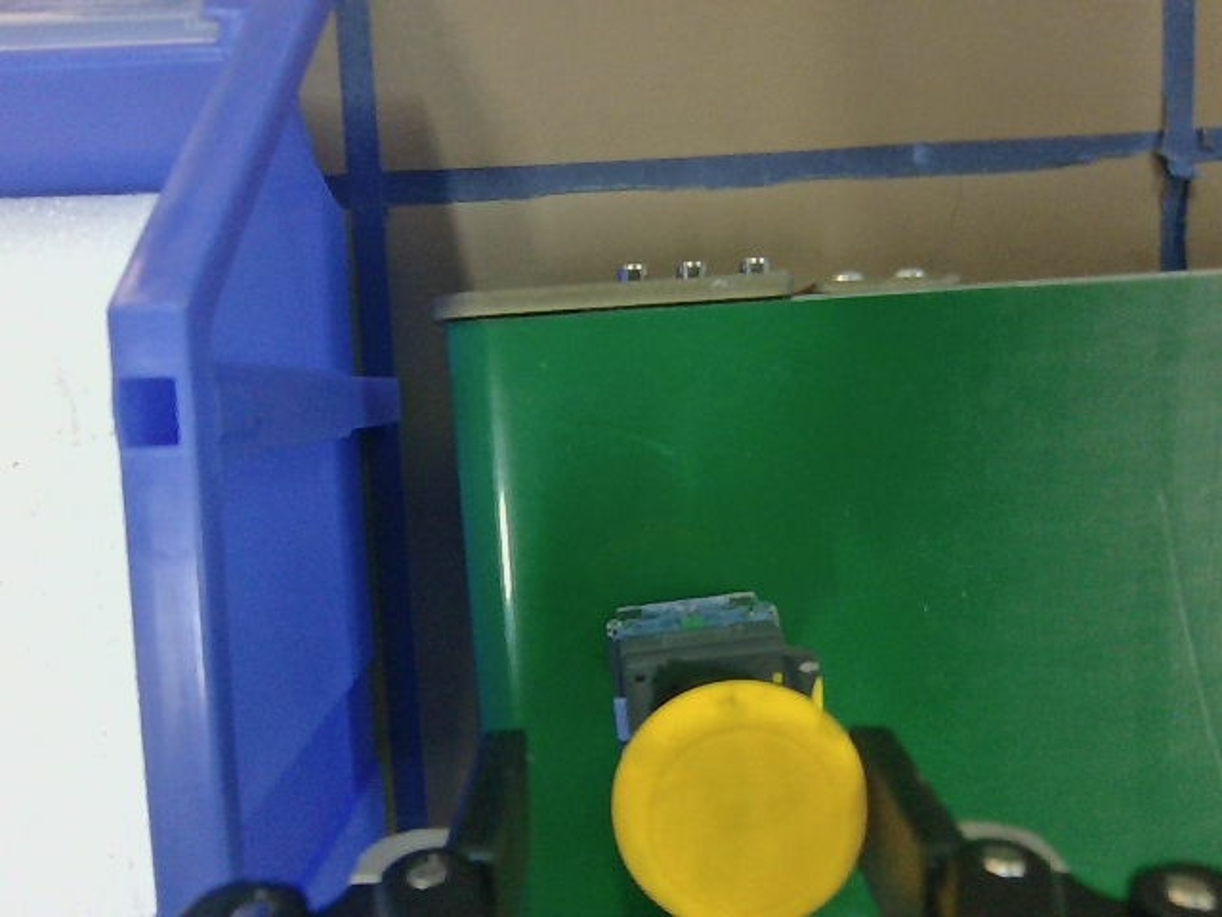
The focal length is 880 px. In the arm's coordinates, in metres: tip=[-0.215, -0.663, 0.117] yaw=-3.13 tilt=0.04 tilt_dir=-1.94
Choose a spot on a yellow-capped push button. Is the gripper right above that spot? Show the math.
Yellow-capped push button: pixel (739, 782)
Where the gripper would land: (684, 778)
Gap right in the picture: about 0.007 m
Gap up in the picture: about 0.008 m
Picture right, in the arm's axes = (cos(yaw), sin(yaw)) = (cos(-3.13), sin(-3.13)) = (-1.000, -0.012)
Picture up, in the arm's axes = (-sin(yaw), cos(yaw)) = (0.012, -1.000)
Move = gap right * picture right + gap up * picture up = 0.007 * (-1.000, -0.012) + 0.008 * (0.012, -1.000) = (-0.007, -0.008) m
Goal = tip + move = (-0.215, -0.663) + (-0.007, -0.008) = (-0.222, -0.671) m
Distance to move = sqrt((-0.007)^2 + (-0.008)^2) = 0.011 m
Lined up (within 0.02 m)? 0.011 < 0.02, so yes
